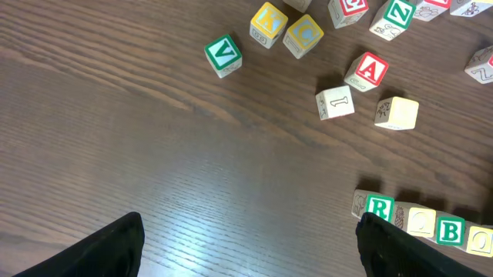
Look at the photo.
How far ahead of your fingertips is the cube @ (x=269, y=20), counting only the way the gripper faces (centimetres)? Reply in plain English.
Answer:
Roughly 22.1 cm.
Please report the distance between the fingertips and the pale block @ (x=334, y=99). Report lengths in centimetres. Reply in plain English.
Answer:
Around 20.7 cm to the pale block @ (x=334, y=99).
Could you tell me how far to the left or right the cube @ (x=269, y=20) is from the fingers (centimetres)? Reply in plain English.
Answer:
2.3 cm right.
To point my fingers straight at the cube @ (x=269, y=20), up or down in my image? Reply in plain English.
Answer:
Nudge it up.
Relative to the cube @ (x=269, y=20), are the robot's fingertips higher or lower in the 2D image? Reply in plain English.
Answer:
The robot's fingertips are lower in the 2D image.
